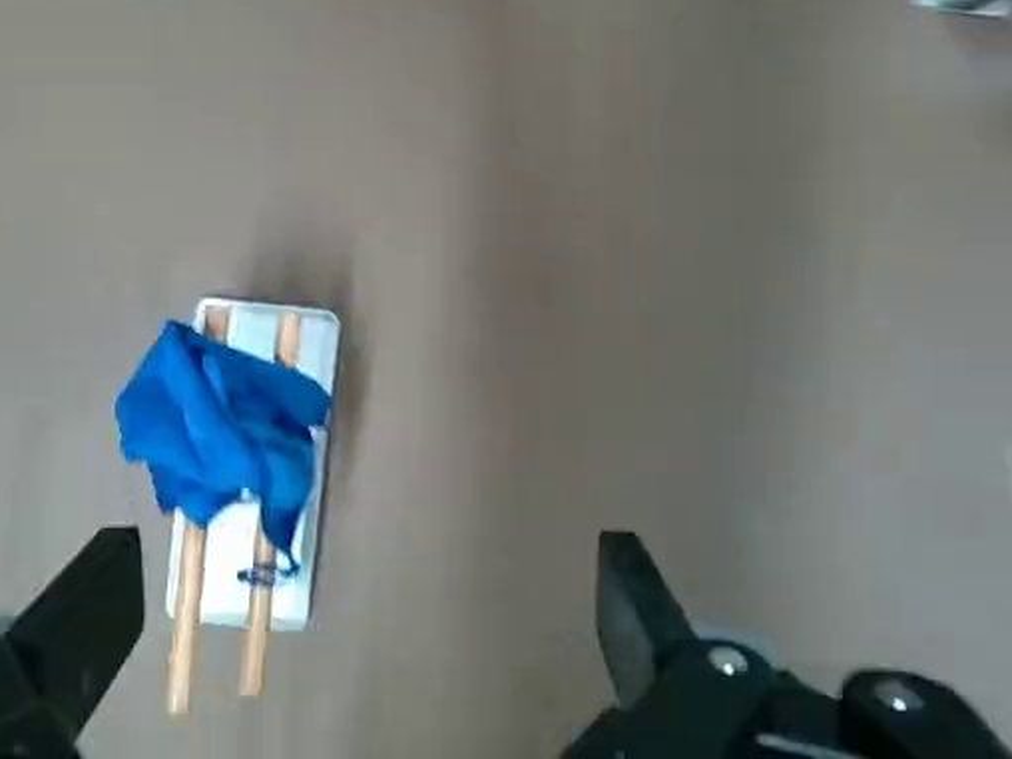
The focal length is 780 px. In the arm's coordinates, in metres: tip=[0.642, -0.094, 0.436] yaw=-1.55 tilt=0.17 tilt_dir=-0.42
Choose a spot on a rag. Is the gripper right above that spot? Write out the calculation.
Rag: at (216, 423)
Where the gripper would land: (372, 375)
Error right in the picture ≈ -0.082 m
Error up in the picture ≈ -0.011 m
Picture right, in the arm's axes = (cos(yaw), sin(yaw)) = (cos(-1.55), sin(-1.55)) = (0.021, -1.000)
Picture up, in the arm's axes = (-sin(yaw), cos(yaw)) = (1.000, 0.021)
Move = error right × picture right + error up × picture up = -0.082 × (0.021, -1.000) + (-0.011) × (1.000, 0.021) = (-0.013, 0.082) m
New position = tip + move = (0.642, -0.094) + (-0.013, 0.082) = (0.629, -0.012) m
Distance to move = √((-0.013)² + 0.082²) = 0.083 m
Lined up (within 0.02 m)? 0.083 ≥ 0.02, so no
